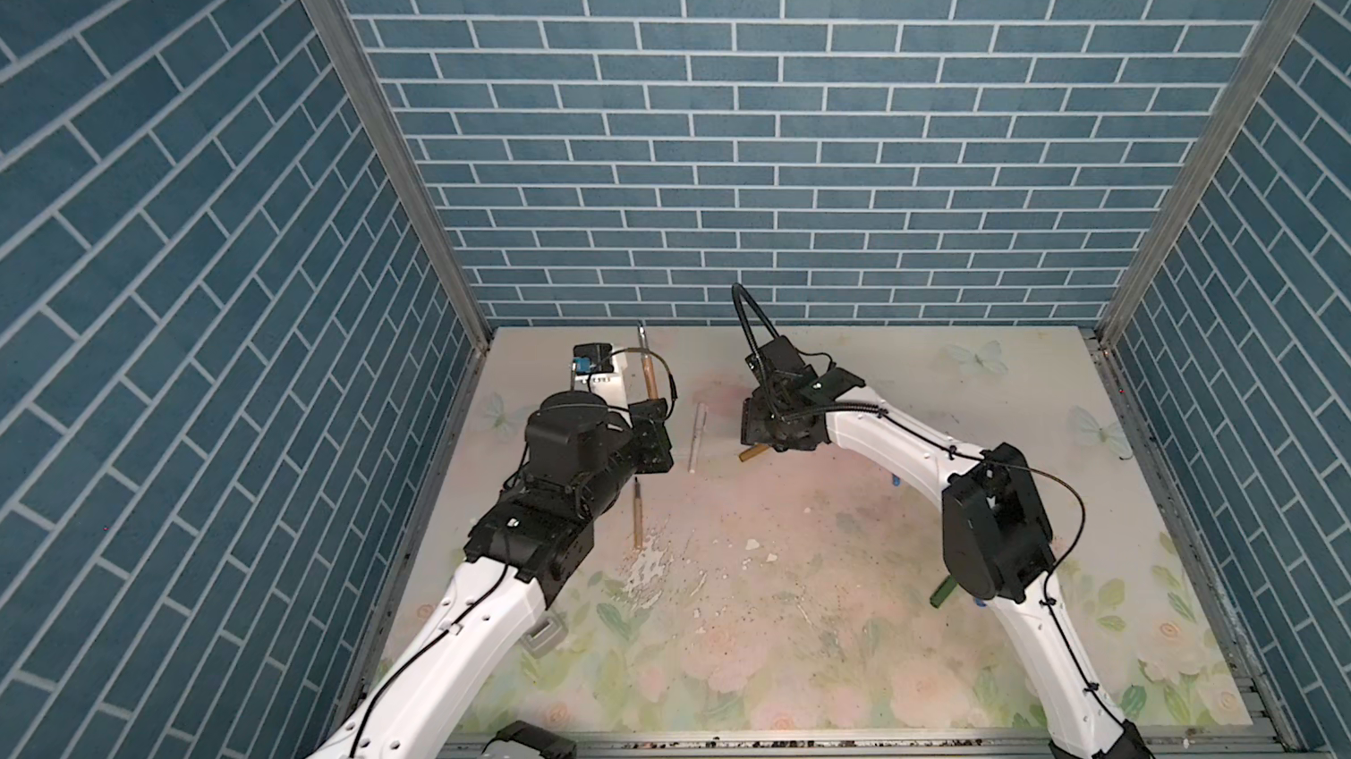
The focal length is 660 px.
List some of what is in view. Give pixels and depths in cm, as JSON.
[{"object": "green pen cap", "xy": [940, 594], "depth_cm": 91.1}]
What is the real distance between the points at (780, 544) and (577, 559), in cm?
44.8
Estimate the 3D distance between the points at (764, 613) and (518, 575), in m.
0.460
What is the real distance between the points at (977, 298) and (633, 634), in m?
0.820
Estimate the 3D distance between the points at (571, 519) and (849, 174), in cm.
69.4
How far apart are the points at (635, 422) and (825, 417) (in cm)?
21.2
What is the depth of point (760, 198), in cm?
105.4
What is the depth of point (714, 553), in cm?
95.7
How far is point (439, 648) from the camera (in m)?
0.463
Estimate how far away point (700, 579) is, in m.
0.929
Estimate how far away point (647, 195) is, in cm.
104.6
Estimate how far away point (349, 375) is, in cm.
88.7
